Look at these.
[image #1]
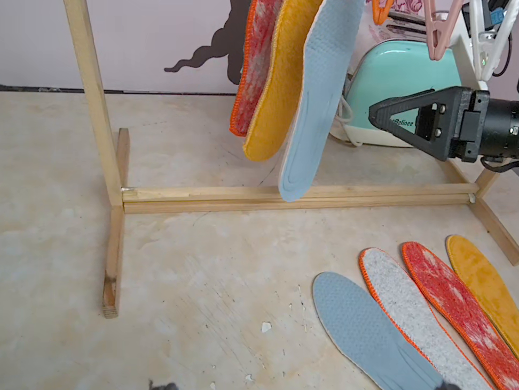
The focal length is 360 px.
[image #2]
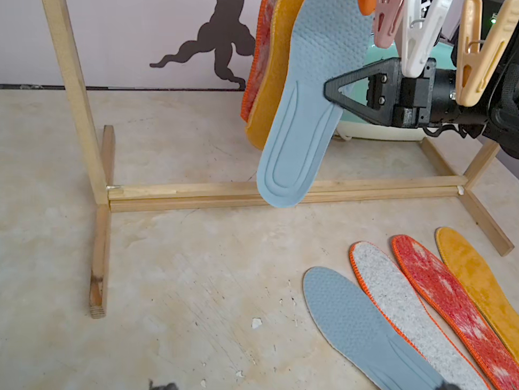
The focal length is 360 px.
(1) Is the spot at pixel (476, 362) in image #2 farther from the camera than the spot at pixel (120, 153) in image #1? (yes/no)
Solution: no
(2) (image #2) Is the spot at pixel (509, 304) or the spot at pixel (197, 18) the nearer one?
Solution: the spot at pixel (509, 304)
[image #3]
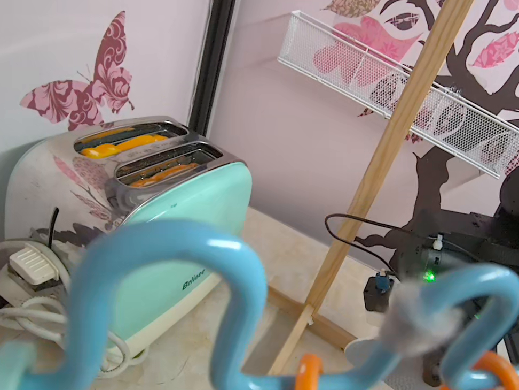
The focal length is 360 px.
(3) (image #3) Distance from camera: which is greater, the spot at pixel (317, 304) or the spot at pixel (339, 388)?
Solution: the spot at pixel (317, 304)
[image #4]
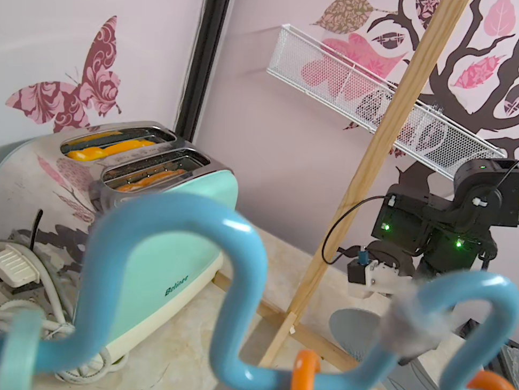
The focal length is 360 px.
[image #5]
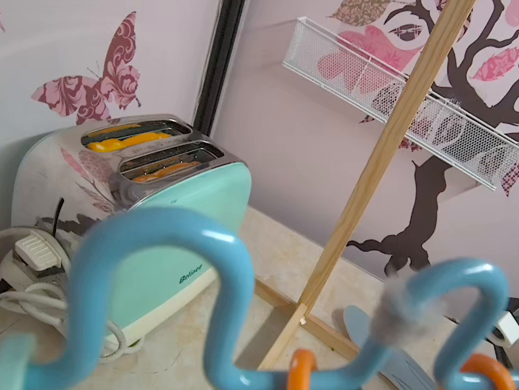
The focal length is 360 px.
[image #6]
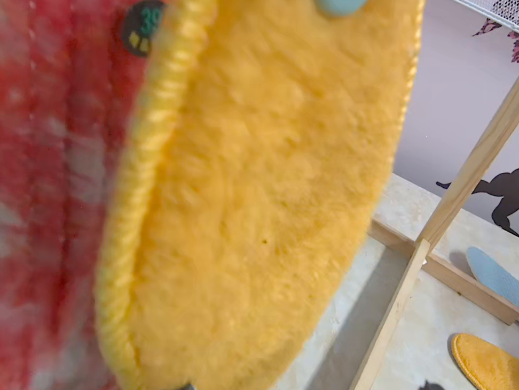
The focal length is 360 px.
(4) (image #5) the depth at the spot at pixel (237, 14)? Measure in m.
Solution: roughly 0.715 m
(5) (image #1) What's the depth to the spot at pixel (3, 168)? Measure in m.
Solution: roughly 0.491 m
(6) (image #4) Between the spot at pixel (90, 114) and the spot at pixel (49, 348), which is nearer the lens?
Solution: the spot at pixel (49, 348)
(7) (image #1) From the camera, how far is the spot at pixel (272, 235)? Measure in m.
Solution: roughly 0.498 m
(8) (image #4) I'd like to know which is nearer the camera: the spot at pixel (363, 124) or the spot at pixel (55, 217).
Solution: the spot at pixel (55, 217)
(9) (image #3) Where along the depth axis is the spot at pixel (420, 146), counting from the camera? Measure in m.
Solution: roughly 0.668 m
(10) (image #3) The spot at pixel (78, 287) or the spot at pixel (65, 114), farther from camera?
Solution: the spot at pixel (65, 114)
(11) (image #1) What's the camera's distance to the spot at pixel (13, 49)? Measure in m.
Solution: roughly 0.596 m
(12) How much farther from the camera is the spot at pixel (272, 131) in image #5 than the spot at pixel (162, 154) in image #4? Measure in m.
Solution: 0.315 m
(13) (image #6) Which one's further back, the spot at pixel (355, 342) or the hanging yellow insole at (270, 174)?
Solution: the spot at pixel (355, 342)
